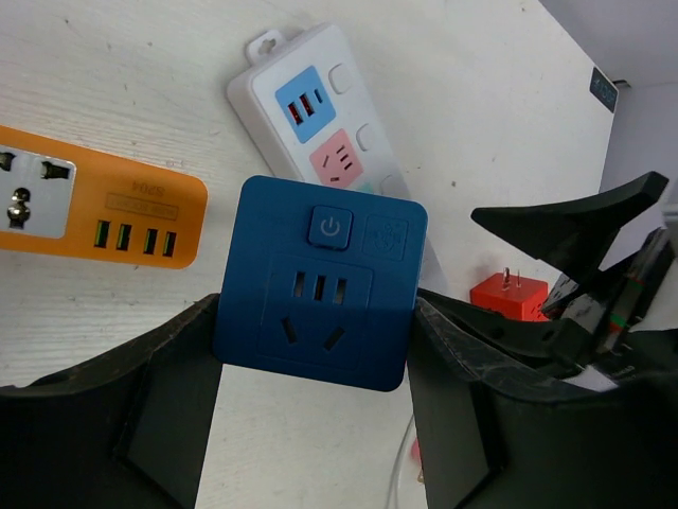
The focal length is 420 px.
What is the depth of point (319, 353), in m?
0.125
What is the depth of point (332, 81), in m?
0.254
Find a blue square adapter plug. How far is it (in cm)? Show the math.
Position in the image: (319, 292)
Edges: (227, 267), (414, 299)
Size in pixels = √((414 − 227)² + (299 − 267)²) = 190 px
Real size ≈ 5.8 cm
Depth = focal length × real size ÷ size in pixels = 420 × 5.8 ÷ 190 = 12.8 cm
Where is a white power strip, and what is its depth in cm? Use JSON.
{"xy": [302, 103], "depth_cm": 24.5}
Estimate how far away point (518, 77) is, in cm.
44.3
